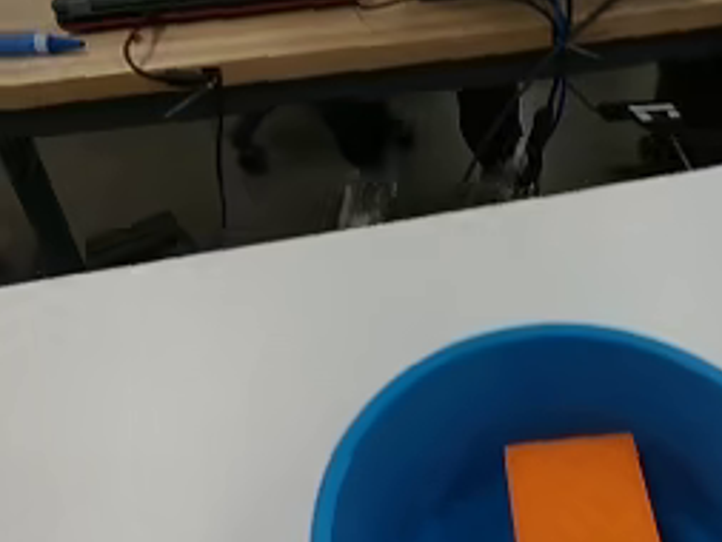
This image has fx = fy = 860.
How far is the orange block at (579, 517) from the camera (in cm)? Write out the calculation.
Physical size ≈ 5.1 cm
Opposite edges: (514, 523), (653, 511)
Apparent size = √((653 - 514)² + (523 - 511)²) = 140 px
Distance from the camera = focal length · physical size / apparent size = 860 · 5.1 / 140 = 31.3 cm
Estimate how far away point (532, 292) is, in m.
0.490
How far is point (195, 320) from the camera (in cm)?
48.7
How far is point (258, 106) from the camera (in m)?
1.014
